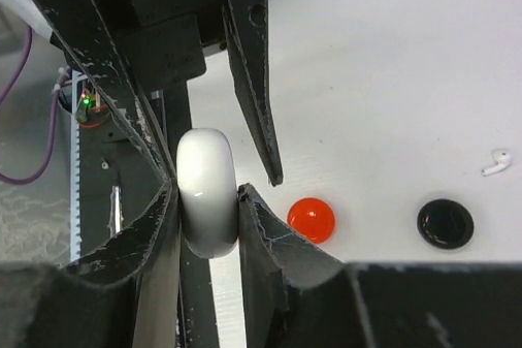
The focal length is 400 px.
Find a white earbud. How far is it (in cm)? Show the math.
Location: (501, 157)
Edge pixels: (484, 175), (508, 151)
Span in pixels = √((508 − 484)² + (175 − 151)²) = 34 px
True span ≈ 3.5 cm
Depth = focal length × true span / span in pixels = 400 × 3.5 / 34 = 41.2 cm
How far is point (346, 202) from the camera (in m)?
0.43
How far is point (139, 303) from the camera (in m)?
0.06
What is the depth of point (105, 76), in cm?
16.9
